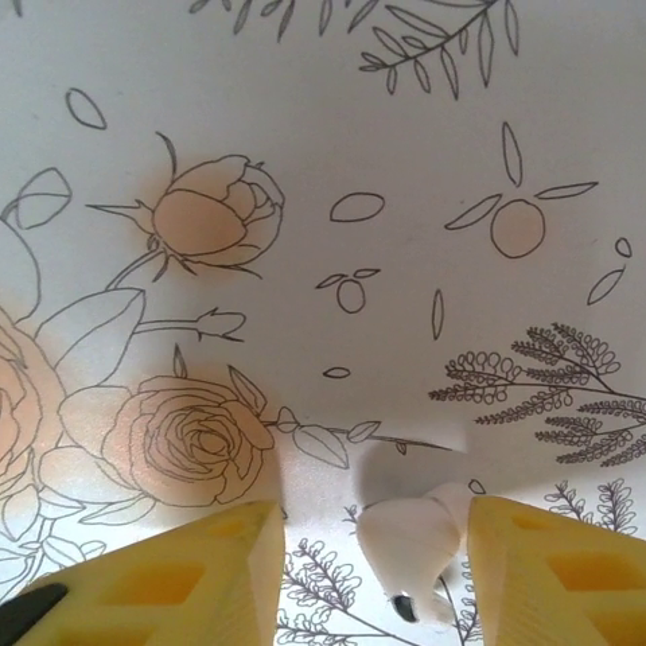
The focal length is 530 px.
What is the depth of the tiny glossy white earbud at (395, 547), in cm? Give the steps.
Real span ≈ 1.8 cm
Edges: (360, 542), (455, 556)
Span in pixels = √((455 - 360)² + (556 - 542)²) = 96 px
Depth = focal length · real span / span in pixels = 530 · 1.8 / 96 = 9.9 cm
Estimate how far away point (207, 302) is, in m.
0.082
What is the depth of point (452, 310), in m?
0.087
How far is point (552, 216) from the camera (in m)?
0.083
